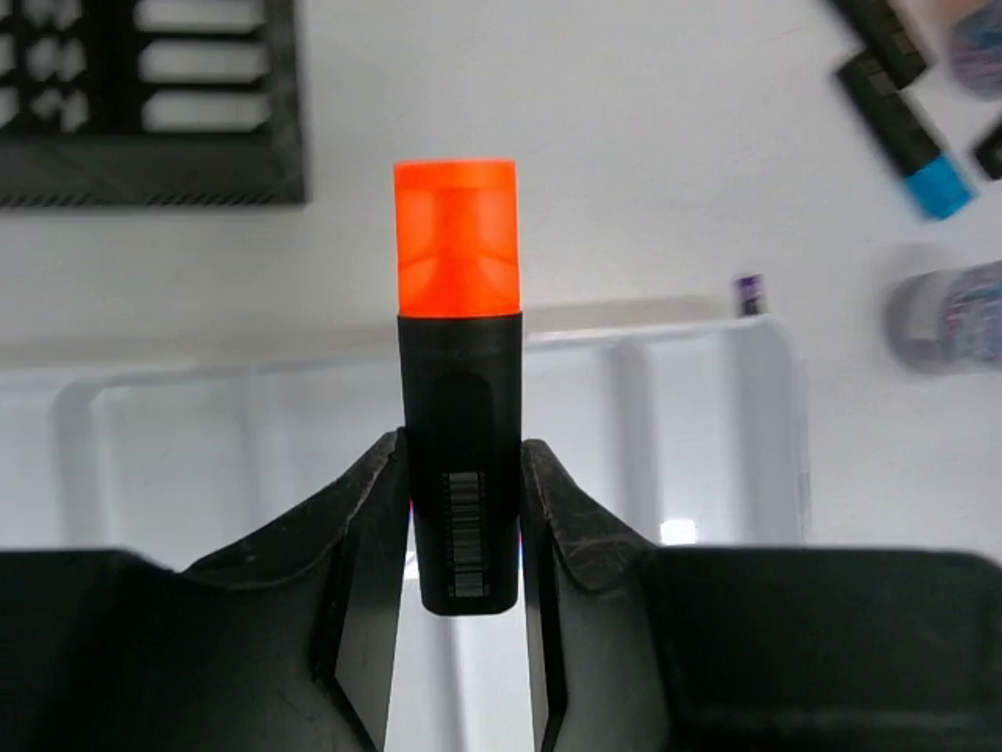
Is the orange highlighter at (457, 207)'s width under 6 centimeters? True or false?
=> true
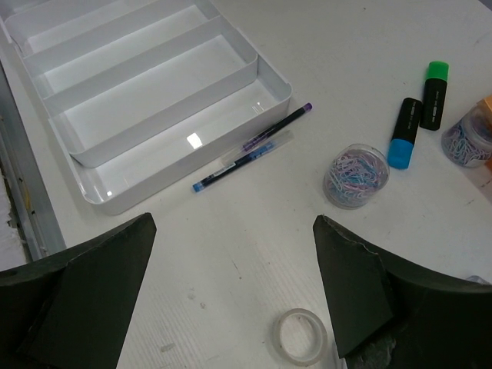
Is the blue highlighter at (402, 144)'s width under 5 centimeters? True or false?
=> true
